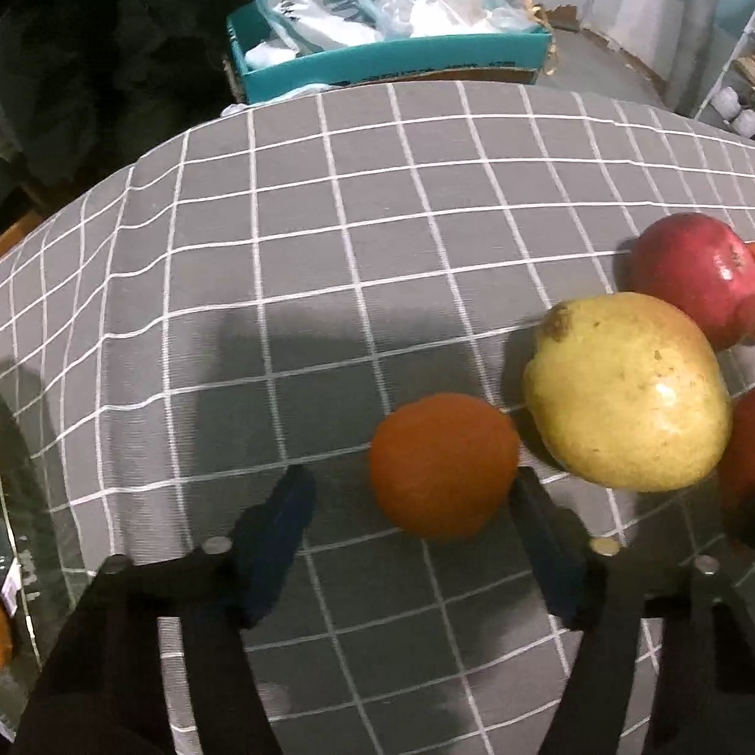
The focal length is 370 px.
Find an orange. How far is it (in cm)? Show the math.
Location: (445, 453)
Endpoints: (370, 465), (517, 465)
Span in the image = 517 - 370 = 147 px
Actual span ~ 4.2 cm
Depth = focal length * actual span / span in the image = 370 * 4.2 / 147 = 10.6 cm
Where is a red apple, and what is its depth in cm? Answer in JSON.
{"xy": [689, 261], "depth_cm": 12.2}
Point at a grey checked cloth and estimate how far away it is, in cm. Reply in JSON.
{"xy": [306, 266], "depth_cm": 15.2}
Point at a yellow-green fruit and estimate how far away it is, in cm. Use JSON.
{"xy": [628, 401], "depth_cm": 9.2}
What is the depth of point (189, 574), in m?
0.06
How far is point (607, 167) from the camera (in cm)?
18.6
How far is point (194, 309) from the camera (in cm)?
13.3
